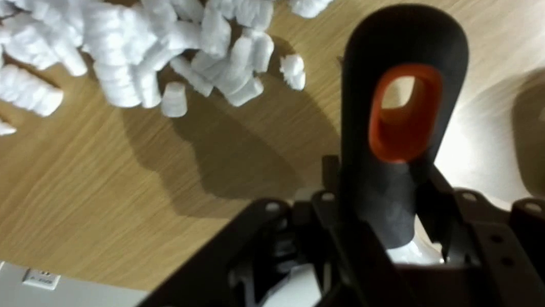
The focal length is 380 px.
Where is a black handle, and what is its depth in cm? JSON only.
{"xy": [409, 34], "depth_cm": 10.1}
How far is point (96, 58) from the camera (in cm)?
18.2
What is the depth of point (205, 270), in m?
0.092
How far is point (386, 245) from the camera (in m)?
0.157
